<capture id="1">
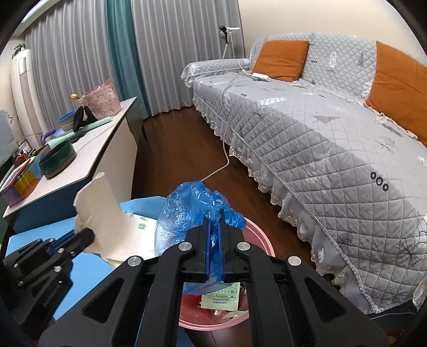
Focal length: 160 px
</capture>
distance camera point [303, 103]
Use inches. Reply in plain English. Depth: 18.1 inches.
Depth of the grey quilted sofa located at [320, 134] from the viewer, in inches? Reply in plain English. Maybe 12.3 inches.
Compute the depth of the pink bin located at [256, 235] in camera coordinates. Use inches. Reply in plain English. Around 11.9 inches.
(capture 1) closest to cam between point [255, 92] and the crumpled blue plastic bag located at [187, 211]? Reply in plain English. The closer one is the crumpled blue plastic bag located at [187, 211].
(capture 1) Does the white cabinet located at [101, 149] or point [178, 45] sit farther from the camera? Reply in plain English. That's point [178, 45].
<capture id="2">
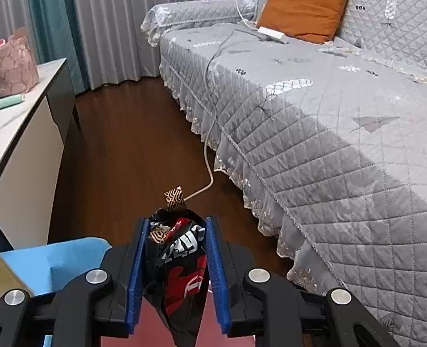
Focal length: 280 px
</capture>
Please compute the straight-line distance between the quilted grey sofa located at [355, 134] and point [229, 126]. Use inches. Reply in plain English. It's about 16.8 inches.
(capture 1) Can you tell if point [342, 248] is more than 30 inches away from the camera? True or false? False.
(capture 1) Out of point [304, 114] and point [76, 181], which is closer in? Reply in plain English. It's point [76, 181].
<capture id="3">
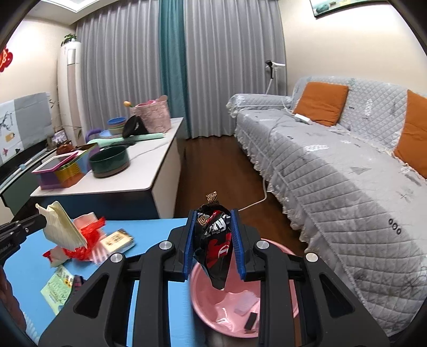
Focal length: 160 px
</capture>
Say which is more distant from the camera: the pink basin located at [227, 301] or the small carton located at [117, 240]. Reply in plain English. Probably the pink basin.
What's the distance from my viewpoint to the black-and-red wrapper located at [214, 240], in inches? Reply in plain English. Roughly 4.2 inches.
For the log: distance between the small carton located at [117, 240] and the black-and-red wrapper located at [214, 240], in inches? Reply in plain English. They're about 12.1 inches apart.
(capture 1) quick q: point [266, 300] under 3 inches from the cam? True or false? True.
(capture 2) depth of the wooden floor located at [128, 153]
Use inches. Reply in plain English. Estimated at 46.0 inches.
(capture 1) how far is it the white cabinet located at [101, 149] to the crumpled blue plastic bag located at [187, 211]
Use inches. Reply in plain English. roughly 15.9 inches
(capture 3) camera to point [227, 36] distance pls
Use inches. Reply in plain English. Its depth is about 62.1 inches.
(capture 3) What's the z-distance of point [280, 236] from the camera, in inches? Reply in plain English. I'd say 27.9 inches.
